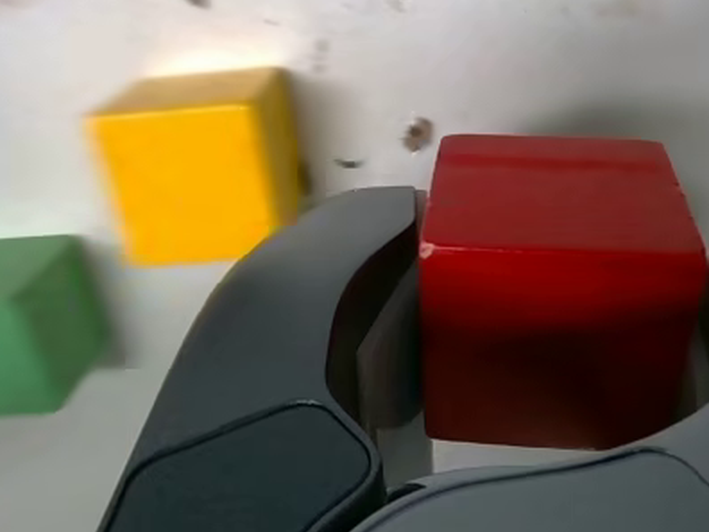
Input: The red cube located at (559, 289) is how far from the camera?
Output: 9.4 cm
Input: How long would a straight line from pixel (81, 305) to pixel (68, 378) be?
Output: 2.4 cm
